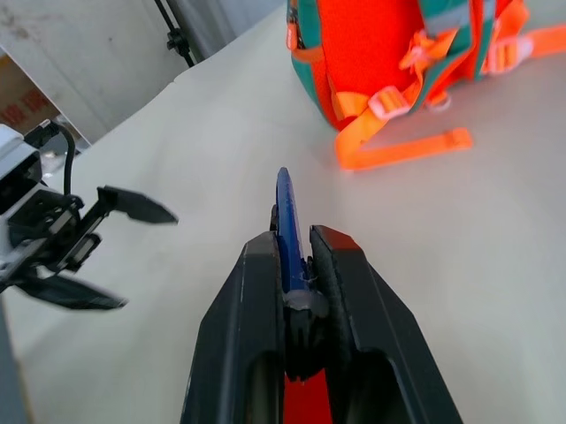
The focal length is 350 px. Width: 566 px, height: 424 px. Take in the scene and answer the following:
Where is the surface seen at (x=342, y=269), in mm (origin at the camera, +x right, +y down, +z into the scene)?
(13, 13, 71)

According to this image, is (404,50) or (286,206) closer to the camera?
(286,206)

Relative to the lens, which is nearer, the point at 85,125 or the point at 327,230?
the point at 327,230

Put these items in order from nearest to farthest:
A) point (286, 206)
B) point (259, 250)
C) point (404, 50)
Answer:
point (259, 250) → point (286, 206) → point (404, 50)

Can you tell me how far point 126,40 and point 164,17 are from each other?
13.1 centimetres

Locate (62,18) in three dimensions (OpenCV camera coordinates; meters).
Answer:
(-0.535, -0.473, 0.858)

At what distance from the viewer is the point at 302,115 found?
44.8 cm

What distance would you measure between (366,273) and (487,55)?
0.360 meters

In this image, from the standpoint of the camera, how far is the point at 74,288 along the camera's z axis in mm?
239

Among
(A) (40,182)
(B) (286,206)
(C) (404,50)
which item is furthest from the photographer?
(C) (404,50)

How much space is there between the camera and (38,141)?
0.823 ft

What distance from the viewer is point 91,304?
241 mm

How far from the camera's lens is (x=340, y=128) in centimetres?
37.8

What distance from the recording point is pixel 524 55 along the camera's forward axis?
0.344 meters

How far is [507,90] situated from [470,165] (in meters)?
0.113

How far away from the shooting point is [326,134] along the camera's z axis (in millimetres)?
408

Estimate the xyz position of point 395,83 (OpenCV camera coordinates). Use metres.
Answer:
(0.118, -0.125, 0.345)

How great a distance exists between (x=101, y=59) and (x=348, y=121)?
0.863 metres

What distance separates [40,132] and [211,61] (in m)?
0.482

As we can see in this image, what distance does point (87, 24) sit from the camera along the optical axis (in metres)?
0.891

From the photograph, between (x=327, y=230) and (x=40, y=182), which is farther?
(x=40, y=182)

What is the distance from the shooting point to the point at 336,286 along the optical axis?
68 mm

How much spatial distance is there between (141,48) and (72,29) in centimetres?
17.4
